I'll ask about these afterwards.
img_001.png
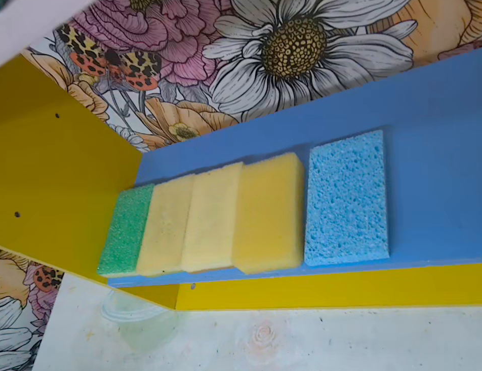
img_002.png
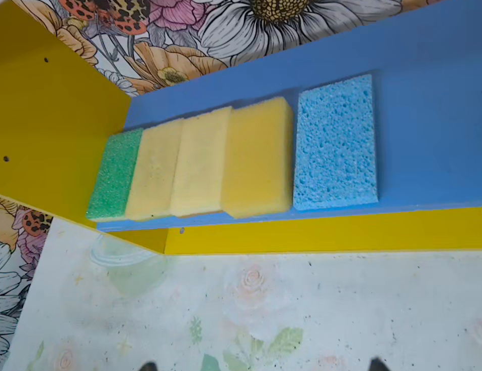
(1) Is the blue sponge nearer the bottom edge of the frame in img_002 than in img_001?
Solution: no
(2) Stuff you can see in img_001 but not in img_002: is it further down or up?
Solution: up
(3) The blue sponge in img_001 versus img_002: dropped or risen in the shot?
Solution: dropped
